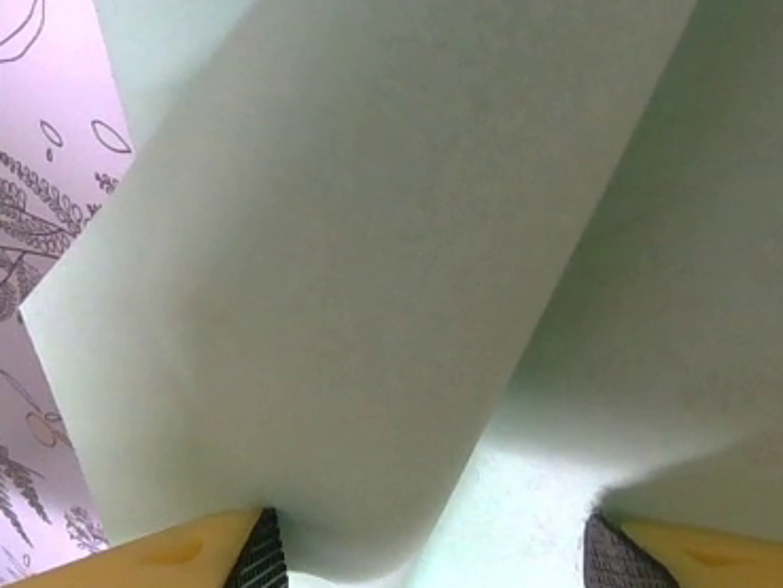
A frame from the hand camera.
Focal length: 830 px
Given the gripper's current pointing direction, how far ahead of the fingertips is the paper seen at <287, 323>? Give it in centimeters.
0.5cm
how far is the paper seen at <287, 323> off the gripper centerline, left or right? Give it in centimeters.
Left: 1.8cm
